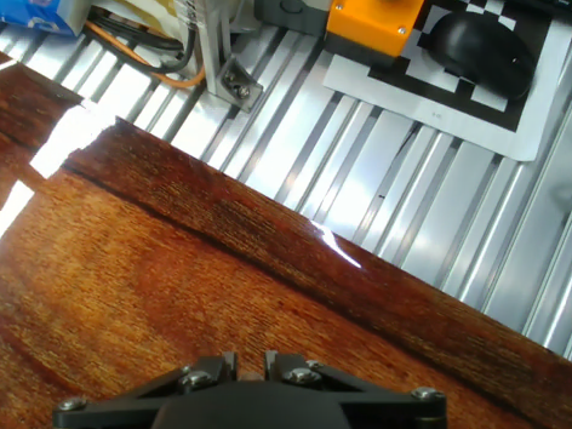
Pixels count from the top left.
Out of the surface at (364,55) and the surface at (16,352), which is closer in?
The surface at (16,352), by the look of it.

What's the spatial distance between the surface at (78,137) and the surface at (153,181)? Give it in cm.
8.2 centimeters or so.

Distance of the surface at (78,137) from the lens? Give it in cm.
It's roughly 49.8 centimeters from the lens.

